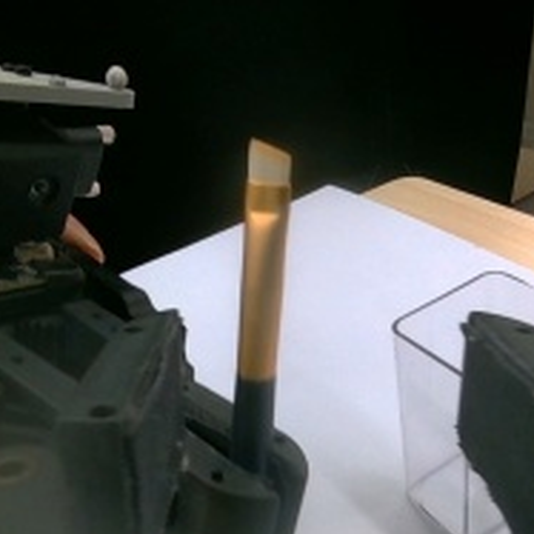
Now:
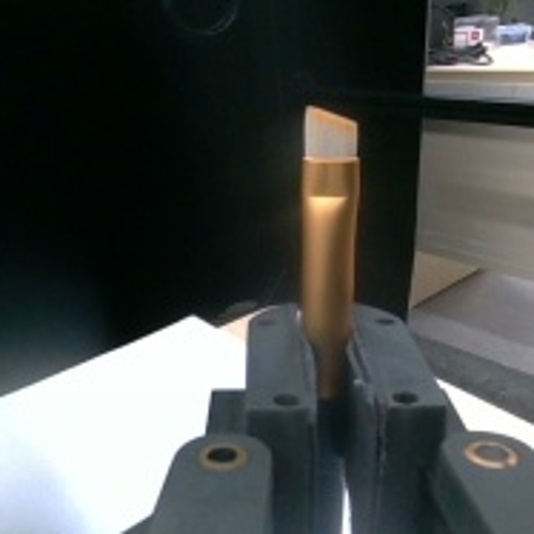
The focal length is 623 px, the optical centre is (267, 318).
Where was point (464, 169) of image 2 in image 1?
out of view
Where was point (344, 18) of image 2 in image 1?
out of view
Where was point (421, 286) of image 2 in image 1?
[521, 185]
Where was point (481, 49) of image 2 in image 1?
out of view
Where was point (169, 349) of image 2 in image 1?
[317, 213]
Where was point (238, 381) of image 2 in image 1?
[393, 237]
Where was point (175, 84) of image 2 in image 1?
out of view
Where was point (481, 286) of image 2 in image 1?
out of view
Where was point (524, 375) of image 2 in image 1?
out of view
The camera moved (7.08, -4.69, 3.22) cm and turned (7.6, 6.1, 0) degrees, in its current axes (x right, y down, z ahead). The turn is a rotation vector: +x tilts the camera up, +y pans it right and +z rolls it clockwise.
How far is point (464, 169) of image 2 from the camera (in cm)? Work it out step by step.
In image 1: out of view, so can't triangulate
Depth ≈ 152.1 cm
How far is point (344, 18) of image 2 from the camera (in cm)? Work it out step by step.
In image 1: out of view, so can't triangulate
Depth ≈ 115.0 cm
